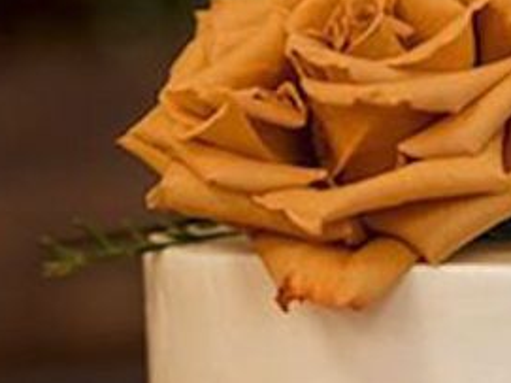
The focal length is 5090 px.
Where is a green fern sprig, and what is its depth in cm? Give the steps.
Pixel: (121, 242)
Opposite edges: (40, 257), (230, 225)
Size in the image = √((230 − 40)² + (257 − 225)²) = 193 px
Real size ≈ 3.6 cm
Depth = focal length × real size ÷ size in the image = 5090 × 3.6 ÷ 193 = 94.9 cm
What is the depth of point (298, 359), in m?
0.940
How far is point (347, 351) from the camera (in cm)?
93.4
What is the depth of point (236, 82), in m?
0.917
